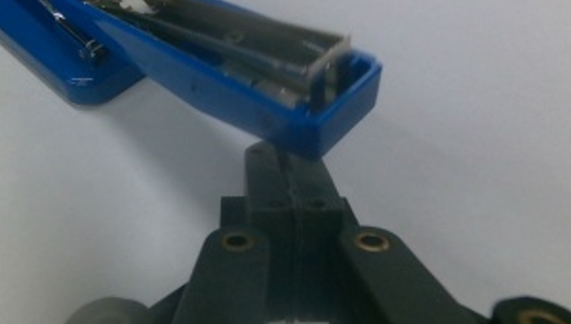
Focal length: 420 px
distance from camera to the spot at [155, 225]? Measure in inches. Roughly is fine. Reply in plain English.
It's 5 inches away.
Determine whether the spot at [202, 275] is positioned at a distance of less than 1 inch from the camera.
No
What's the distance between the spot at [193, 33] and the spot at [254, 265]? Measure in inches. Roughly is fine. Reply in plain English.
approx 2 inches
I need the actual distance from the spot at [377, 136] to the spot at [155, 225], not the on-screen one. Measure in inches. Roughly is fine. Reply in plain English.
3 inches
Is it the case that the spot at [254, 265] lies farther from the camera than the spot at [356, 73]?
No
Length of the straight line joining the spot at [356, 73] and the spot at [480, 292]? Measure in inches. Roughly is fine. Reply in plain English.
I'd say 3 inches.
